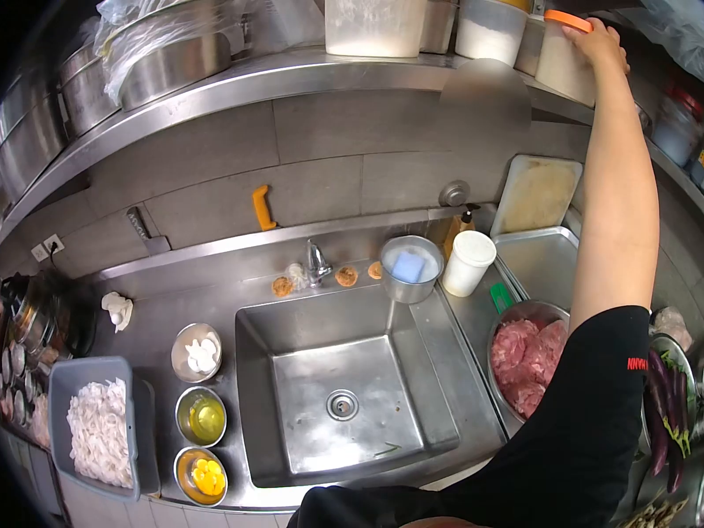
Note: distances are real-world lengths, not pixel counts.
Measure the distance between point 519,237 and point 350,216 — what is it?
25.00 inches

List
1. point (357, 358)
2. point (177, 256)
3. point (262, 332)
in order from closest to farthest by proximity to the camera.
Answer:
point (177, 256) < point (262, 332) < point (357, 358)

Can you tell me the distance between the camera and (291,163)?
605mm

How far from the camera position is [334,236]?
83.5 cm

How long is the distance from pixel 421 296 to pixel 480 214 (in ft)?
1.232

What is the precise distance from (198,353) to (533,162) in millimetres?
1167

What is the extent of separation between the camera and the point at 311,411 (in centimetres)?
88.9

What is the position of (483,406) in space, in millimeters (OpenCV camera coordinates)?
(320, 359, 550)

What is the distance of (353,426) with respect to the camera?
85.3 centimetres

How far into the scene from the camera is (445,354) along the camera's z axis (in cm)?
64.8

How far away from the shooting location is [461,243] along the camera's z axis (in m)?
0.665

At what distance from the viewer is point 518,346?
519 millimetres

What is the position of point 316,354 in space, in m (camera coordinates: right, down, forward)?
(-0.155, 0.375, 1.077)

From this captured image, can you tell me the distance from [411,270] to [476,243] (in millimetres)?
192

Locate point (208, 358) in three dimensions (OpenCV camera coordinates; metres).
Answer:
(-0.402, 0.254, 0.640)

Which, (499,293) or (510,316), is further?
(499,293)

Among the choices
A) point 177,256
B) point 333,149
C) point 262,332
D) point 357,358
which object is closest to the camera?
point 333,149

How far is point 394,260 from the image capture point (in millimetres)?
760

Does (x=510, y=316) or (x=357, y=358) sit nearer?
(x=510, y=316)

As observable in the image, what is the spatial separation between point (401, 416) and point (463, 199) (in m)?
0.796

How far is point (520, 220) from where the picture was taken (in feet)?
2.932

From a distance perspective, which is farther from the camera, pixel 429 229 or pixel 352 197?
pixel 429 229

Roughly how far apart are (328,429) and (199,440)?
1.671 ft
